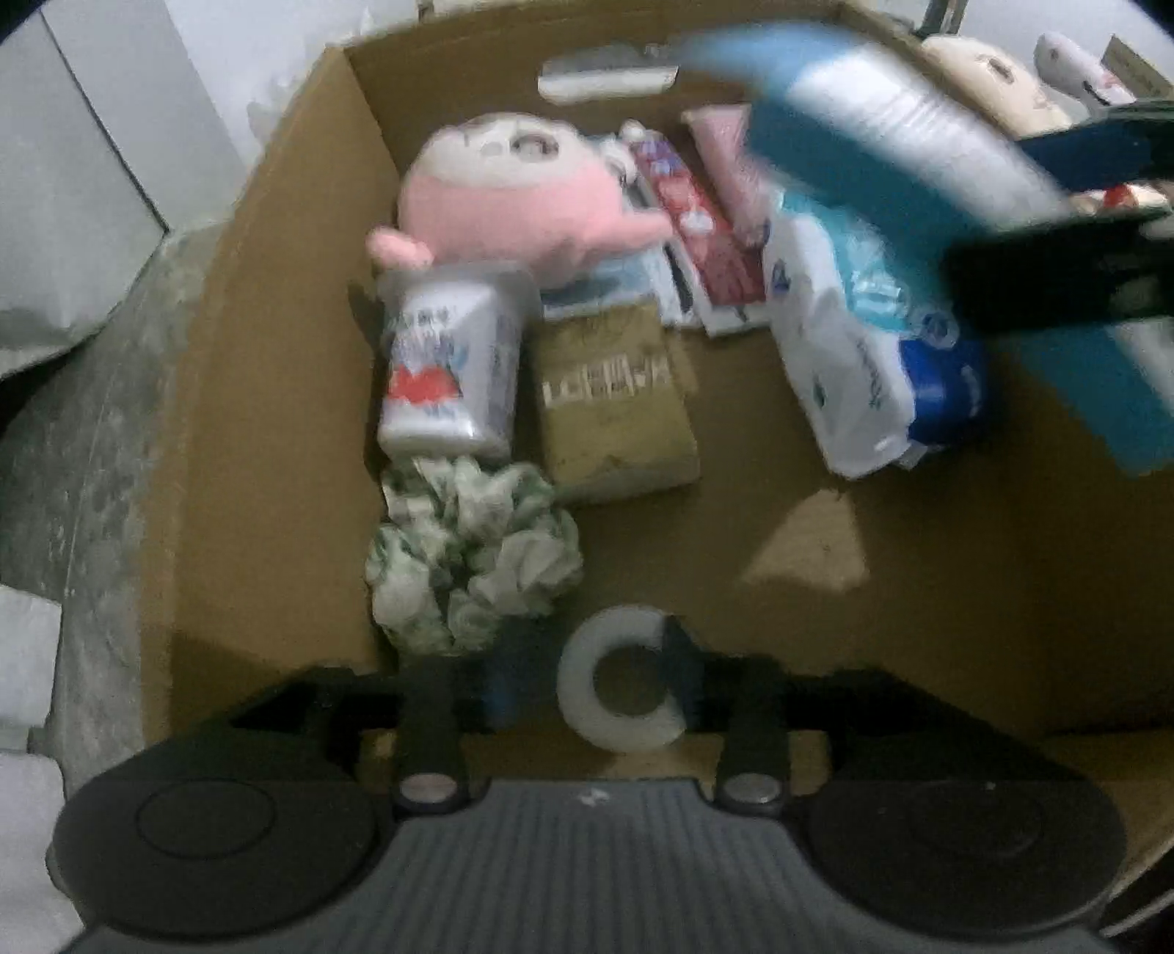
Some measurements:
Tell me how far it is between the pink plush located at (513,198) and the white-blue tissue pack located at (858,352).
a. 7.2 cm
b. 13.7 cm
b. 13.7 cm
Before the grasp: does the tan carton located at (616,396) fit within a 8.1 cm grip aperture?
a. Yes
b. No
a. Yes
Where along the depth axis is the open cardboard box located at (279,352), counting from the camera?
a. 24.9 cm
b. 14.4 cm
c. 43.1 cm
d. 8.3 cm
b. 14.4 cm
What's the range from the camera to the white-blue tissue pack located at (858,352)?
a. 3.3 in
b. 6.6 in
b. 6.6 in
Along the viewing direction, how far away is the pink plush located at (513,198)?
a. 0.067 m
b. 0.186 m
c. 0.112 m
b. 0.186 m
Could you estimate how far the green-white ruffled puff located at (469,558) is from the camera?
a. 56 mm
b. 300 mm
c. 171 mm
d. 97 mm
c. 171 mm
